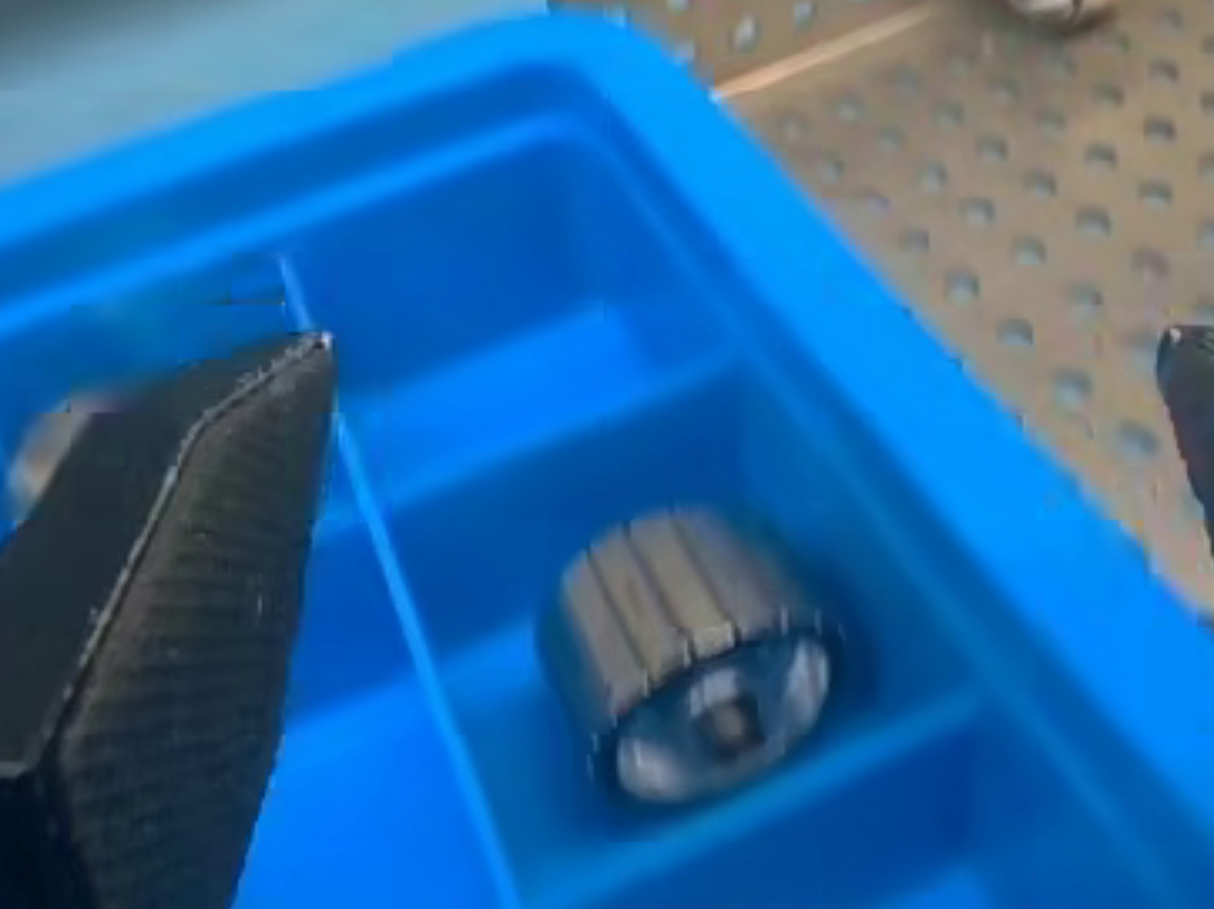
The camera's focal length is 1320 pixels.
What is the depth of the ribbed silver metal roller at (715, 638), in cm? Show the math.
True size: about 3.1 cm
Opposite edges: (568, 709), (810, 593)
Apparent size = sqrt((810 - 568)^2 + (709 - 593)^2) = 268 px
Distance = focal length * true size / apparent size = 1320 * 3.1 / 268 = 15.3 cm
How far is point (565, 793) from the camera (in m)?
0.165
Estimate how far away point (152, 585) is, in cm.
6.9
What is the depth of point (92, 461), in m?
0.078
